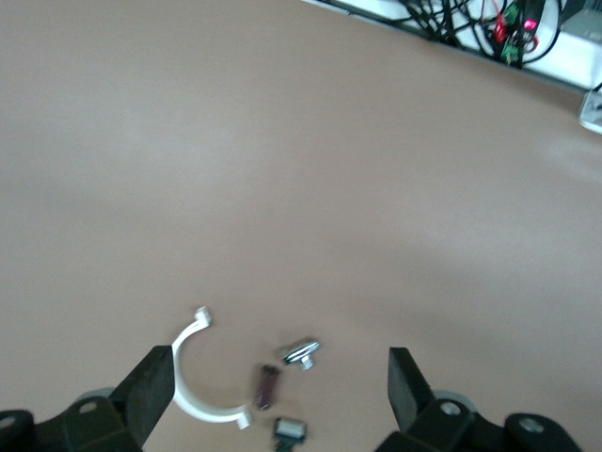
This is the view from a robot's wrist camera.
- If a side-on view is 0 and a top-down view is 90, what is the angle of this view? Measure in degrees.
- 86 degrees
